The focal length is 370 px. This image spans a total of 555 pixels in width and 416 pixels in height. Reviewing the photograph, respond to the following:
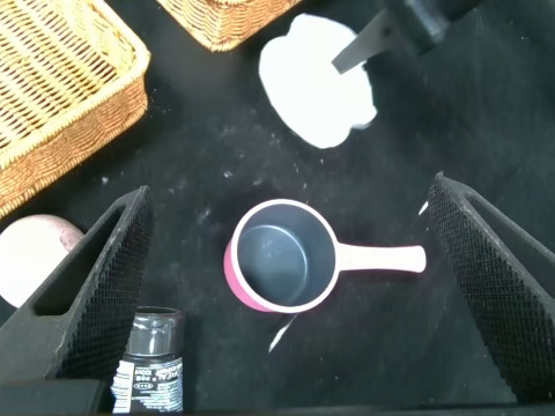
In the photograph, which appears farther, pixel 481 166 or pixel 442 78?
pixel 442 78

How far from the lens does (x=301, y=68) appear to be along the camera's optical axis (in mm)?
417

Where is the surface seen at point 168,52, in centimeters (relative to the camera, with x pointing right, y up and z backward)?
(-11.1, 15.8, -37.3)

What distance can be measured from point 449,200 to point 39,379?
0.10 meters

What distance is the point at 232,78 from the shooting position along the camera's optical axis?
38.7cm

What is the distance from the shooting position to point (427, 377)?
13.64 inches

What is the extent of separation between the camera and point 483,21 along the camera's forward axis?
0.54 metres

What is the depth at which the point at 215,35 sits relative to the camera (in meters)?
0.37

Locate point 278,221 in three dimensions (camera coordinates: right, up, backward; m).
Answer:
(0.000, -0.012, -0.328)

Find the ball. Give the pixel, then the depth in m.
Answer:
(26, 257), 0.237 m

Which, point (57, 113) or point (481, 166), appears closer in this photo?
point (57, 113)

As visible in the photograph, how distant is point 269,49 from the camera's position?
0.41m

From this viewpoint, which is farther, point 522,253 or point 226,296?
point 226,296

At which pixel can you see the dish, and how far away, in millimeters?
(317, 75), 420 millimeters

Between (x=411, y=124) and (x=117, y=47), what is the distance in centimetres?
32.1

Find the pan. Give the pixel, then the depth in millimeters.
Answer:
(280, 257), 339 millimeters

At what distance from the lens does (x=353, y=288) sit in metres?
0.35

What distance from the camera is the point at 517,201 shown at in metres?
0.45

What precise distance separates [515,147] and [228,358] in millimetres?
432

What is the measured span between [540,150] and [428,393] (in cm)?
35.0
